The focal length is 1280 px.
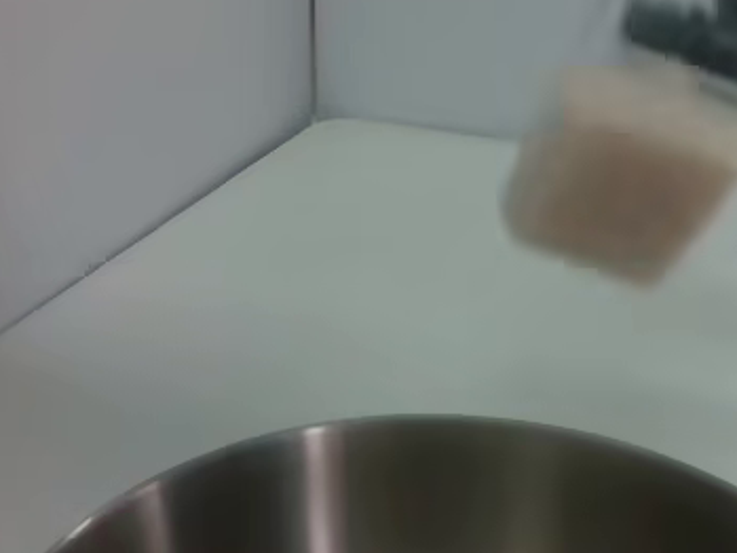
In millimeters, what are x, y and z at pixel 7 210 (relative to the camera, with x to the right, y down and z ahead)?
(-170, -31, 611)

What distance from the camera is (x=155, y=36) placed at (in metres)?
0.70

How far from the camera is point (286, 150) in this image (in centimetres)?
84.7

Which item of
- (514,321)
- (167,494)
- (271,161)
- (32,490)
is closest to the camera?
(167,494)

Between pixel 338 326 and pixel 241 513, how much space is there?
258 mm

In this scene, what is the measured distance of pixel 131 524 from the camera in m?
0.35

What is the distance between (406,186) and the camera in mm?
791

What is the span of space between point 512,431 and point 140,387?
234mm

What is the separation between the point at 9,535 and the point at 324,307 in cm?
21.8

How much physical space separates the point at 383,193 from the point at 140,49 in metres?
0.17

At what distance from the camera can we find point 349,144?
85.4 cm

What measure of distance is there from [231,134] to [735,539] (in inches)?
19.84

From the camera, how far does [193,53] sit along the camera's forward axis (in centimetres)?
74.1

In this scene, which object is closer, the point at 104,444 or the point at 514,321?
the point at 104,444

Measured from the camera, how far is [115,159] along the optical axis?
68.4 cm

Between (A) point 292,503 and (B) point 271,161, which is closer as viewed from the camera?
(A) point 292,503

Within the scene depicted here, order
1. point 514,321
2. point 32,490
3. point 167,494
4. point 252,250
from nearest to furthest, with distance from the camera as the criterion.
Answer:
point 167,494
point 32,490
point 514,321
point 252,250

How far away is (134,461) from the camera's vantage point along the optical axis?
52.5 cm

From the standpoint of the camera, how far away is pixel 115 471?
519mm

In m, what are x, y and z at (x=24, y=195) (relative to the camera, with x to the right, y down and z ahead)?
(-0.164, -0.039, 0.619)

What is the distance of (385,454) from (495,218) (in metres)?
0.37

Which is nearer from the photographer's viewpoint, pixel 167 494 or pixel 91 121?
pixel 167 494

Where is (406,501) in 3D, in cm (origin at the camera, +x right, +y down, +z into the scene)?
(1.2, 7.0, 39.7)
